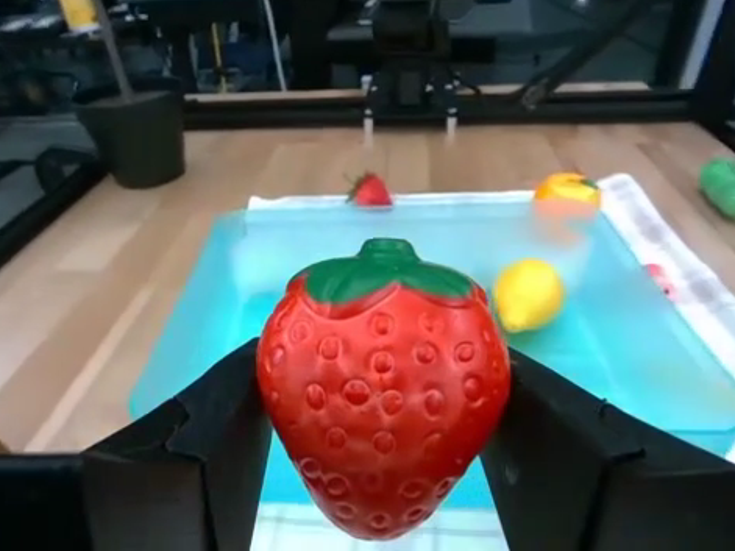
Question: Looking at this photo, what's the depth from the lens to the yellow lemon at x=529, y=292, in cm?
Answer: 31 centimetres

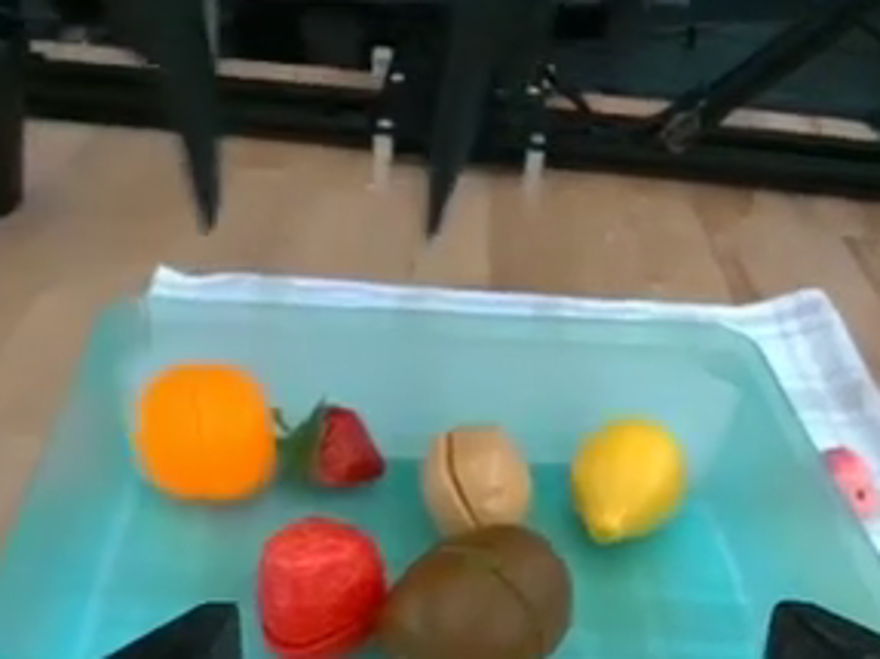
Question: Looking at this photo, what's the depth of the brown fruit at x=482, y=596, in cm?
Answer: 30 centimetres

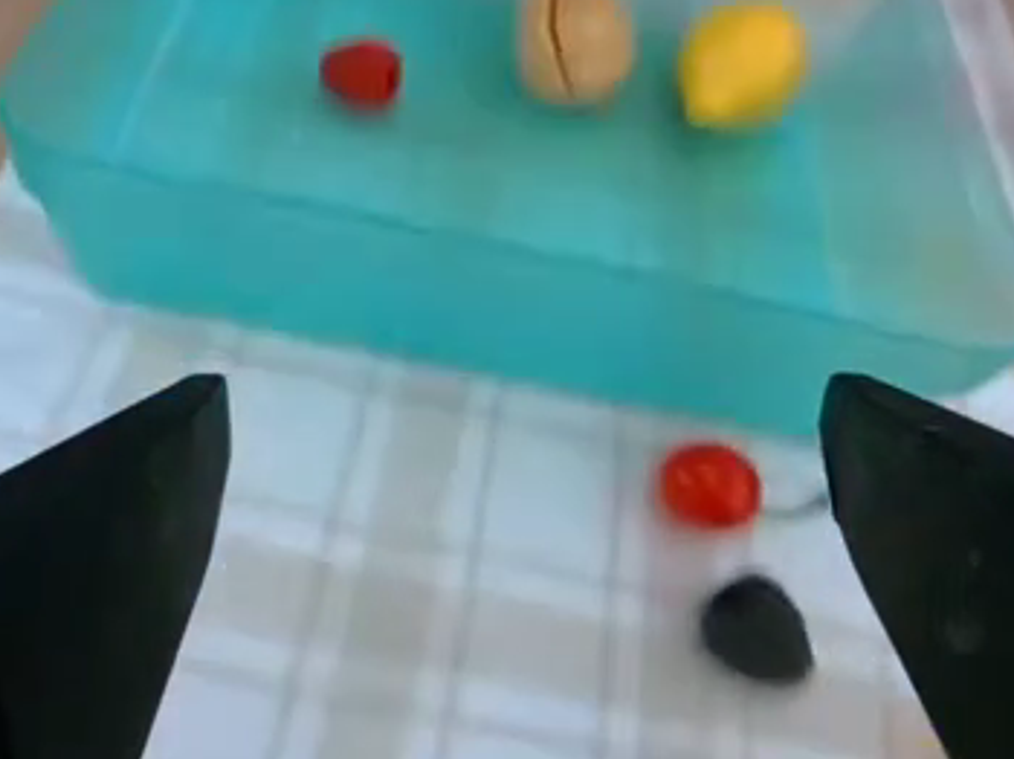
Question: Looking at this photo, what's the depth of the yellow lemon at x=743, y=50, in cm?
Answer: 32 centimetres

